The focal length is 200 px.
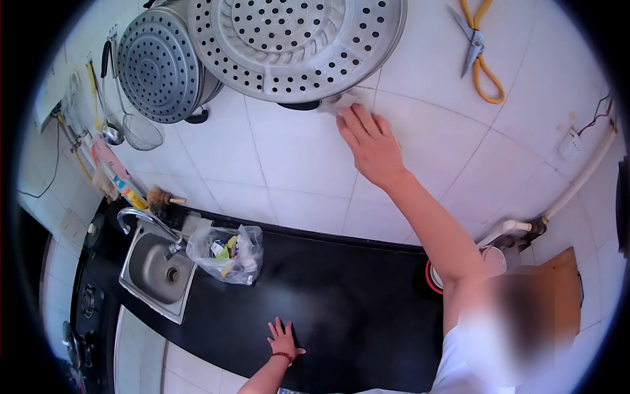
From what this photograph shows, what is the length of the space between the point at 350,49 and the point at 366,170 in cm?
21.0

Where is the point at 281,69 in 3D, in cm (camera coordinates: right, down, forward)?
(-5.0, -16.0, 19.1)

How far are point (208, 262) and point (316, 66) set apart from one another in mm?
672

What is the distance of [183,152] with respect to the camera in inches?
20.09

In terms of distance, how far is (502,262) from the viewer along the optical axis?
1.682ft

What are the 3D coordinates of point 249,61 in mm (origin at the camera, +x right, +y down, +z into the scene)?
(-91, -174, 182)

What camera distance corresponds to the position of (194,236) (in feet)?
2.10

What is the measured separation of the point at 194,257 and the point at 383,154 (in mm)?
684

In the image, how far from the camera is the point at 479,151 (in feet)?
1.65

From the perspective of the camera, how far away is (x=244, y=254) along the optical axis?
654mm

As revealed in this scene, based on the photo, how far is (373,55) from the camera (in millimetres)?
161

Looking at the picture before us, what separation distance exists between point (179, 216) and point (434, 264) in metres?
0.97

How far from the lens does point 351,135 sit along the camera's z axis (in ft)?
1.05

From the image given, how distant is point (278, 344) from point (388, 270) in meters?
0.51

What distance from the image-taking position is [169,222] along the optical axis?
705 millimetres

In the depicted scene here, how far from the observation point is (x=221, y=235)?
72.5cm

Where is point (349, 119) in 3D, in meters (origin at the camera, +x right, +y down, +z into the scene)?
(0.041, -0.147, 0.313)

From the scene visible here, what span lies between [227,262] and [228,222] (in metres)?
0.24
